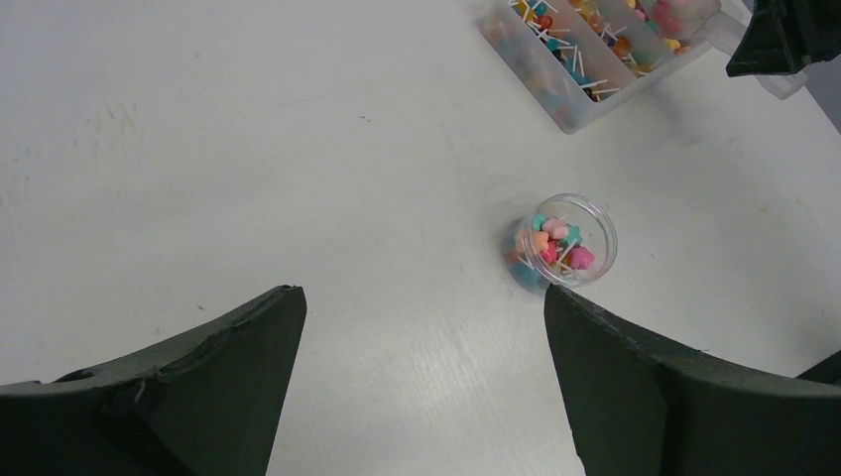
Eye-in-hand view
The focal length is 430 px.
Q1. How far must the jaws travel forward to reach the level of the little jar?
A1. Looks like 0.170 m.

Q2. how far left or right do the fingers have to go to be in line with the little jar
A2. 0.123 m right or so.

